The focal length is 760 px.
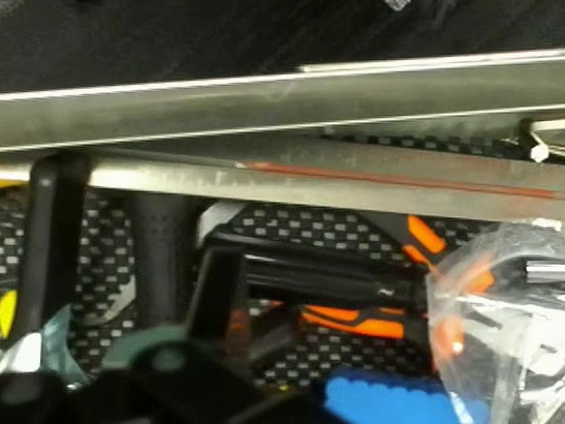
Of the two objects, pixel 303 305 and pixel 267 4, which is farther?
pixel 267 4

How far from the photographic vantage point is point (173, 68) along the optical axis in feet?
3.37

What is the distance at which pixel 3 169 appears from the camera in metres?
0.29

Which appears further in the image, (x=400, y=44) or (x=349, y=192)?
(x=400, y=44)

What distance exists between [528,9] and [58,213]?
3.069 ft

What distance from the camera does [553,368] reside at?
0.32 metres

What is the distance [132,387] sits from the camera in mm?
114

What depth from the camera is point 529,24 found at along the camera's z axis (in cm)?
105.6

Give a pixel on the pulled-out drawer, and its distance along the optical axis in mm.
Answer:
[98, 119], 254 mm

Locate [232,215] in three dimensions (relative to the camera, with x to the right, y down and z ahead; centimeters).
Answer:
(-2.0, 0.2, 30.9)

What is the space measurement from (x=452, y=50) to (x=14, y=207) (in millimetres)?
851

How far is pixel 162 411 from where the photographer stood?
107 mm

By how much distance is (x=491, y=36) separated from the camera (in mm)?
1054

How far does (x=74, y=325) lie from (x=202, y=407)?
225 millimetres

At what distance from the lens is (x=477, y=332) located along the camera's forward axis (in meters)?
0.31

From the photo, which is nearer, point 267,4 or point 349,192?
point 349,192

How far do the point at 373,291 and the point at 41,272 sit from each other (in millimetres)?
122

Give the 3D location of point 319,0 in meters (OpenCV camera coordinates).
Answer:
(0.052, -0.282, 1.034)
